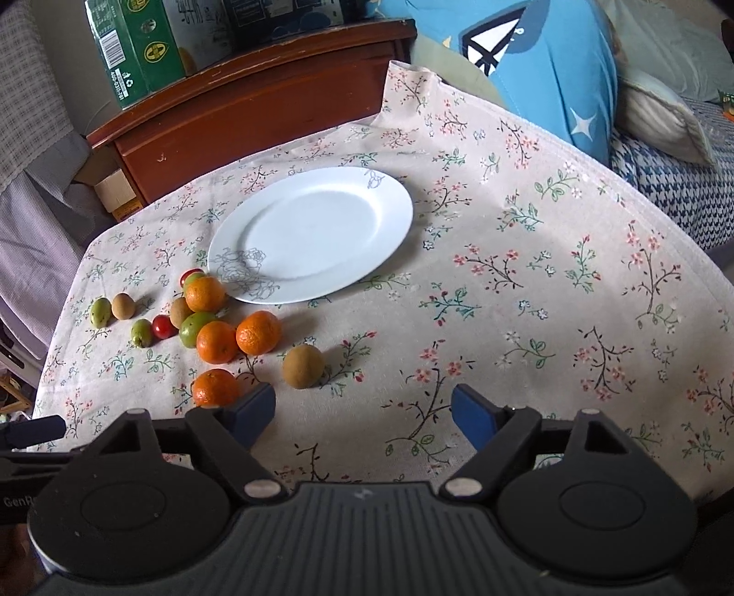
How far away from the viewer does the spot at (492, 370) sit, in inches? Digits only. 8.0
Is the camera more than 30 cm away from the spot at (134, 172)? yes
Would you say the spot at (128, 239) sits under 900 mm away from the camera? yes
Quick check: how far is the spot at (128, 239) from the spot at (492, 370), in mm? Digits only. 512
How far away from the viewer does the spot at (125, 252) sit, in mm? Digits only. 402
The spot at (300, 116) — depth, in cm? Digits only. 43.8
